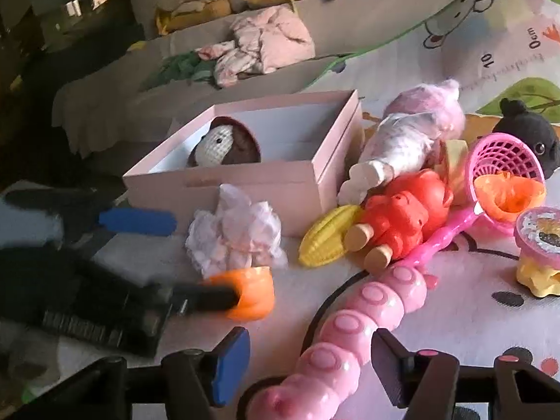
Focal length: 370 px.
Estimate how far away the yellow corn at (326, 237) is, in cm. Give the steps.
Real size ≈ 4.7 cm
Edge pixels: (316, 267), (338, 206)
Size in the image = √((338 - 316)² + (267 - 206)²) = 65 px
Depth = focal length · real size / size in the image = 370 · 4.7 / 65 = 26.8 cm
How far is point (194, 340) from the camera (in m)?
0.23
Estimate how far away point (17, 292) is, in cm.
13.3
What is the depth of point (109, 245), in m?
0.35
